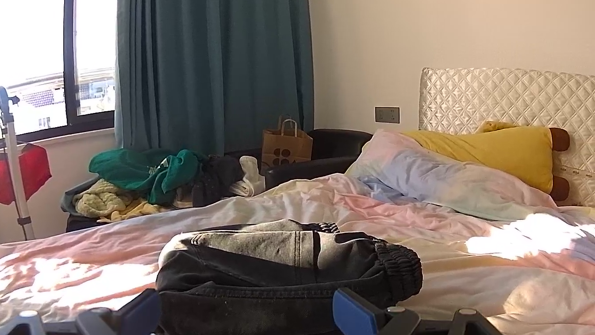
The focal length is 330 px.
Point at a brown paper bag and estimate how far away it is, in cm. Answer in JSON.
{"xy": [287, 145], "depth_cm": 184.6}
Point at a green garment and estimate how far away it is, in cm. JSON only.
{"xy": [154, 173], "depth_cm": 155.0}
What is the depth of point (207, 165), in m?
1.562
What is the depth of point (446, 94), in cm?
117.7
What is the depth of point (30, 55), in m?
1.534
